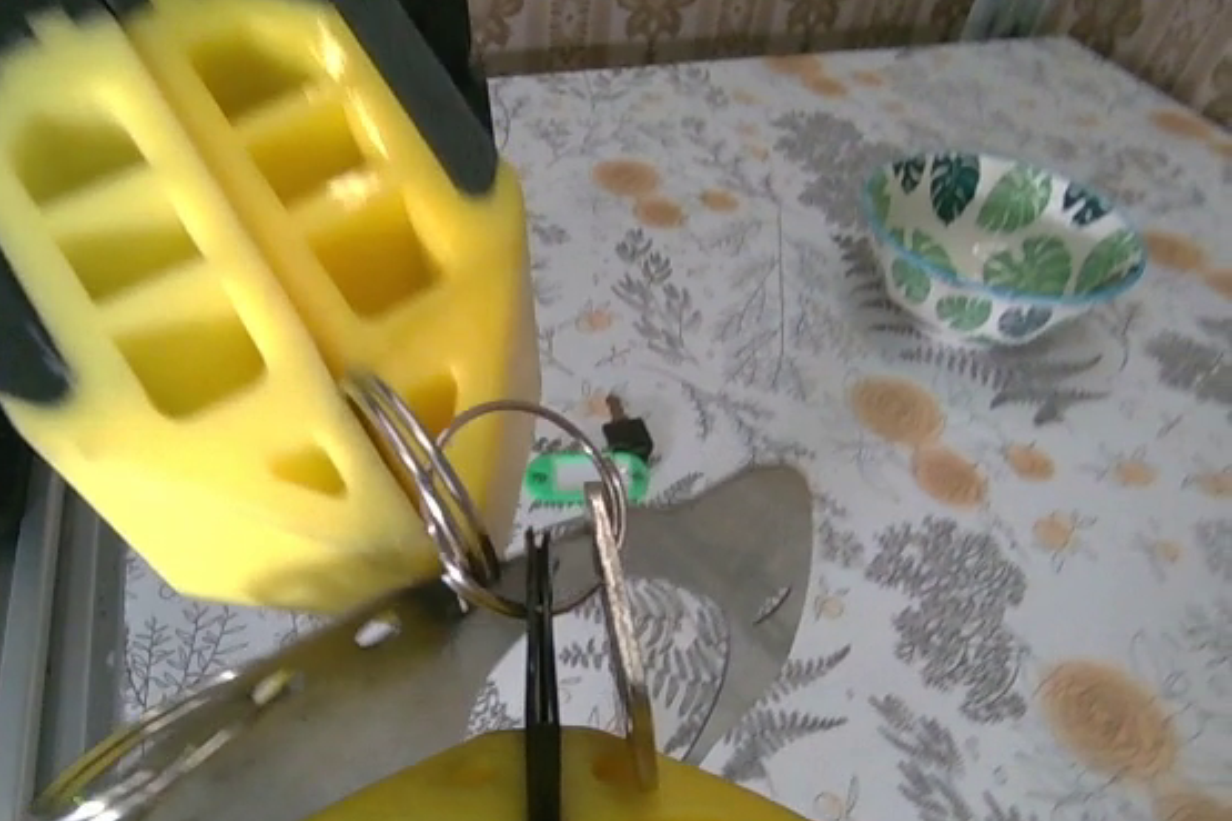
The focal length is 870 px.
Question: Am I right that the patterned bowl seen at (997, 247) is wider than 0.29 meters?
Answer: Nope.

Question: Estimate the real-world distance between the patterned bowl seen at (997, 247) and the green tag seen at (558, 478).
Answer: About 0.272 meters.

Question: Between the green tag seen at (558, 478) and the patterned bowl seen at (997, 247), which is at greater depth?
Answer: The patterned bowl.

